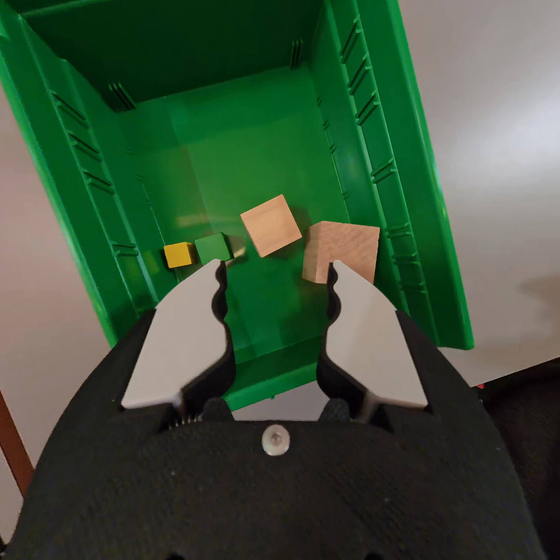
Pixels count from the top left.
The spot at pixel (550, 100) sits 10.2 inches from the camera.
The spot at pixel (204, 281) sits 4.2 inches from the camera.
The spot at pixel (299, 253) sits 9.4 inches from the camera.
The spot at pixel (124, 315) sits 5.6 inches from the camera.
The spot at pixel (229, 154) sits 8.8 inches from the camera.
